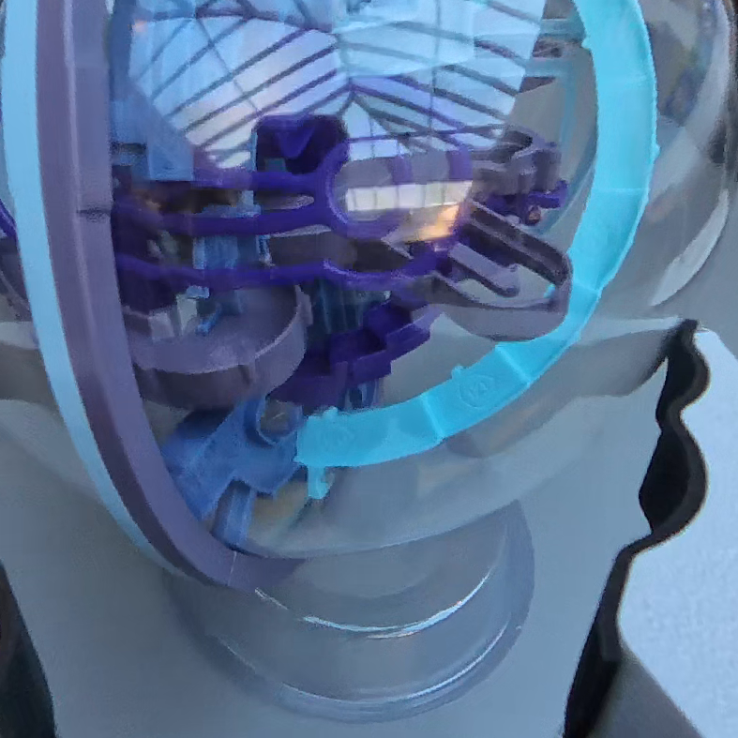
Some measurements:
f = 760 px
Tell me how far into the scene the spot at [289, 455] sits, measured from the camera. [inches] Return JSON. Answer: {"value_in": 4.2}
Tell me how far into the scene the spot at [81, 235] sits, measured from the camera. [inches] Return JSON. Answer: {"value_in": 3.2}
Tell me how far into the scene the spot at [504, 652] sits, measured from the camera. [inches] Return JSON. Answer: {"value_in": 8.4}
Tell me how far into the scene the spot at [621, 439] sits, measured from the camera. [inches] Return JSON. Answer: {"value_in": 11.0}
